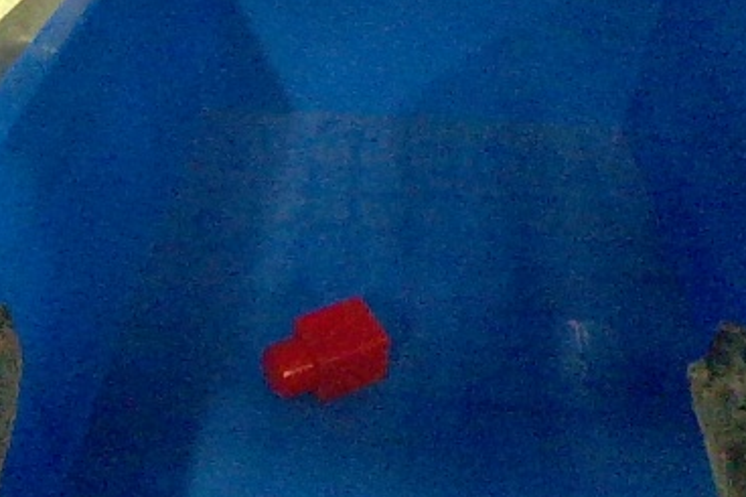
Does the red plastic cube lie closer than 440 millimetres to the tips of the claw? Answer yes or no.
yes

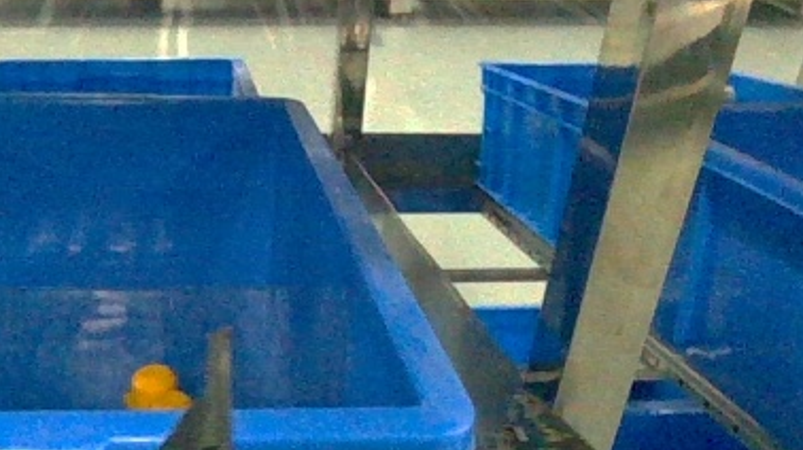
Does the yellow block seen at [154, 387] lie closer than 200 millimetres to the tips of the claw? Answer yes or no.
no

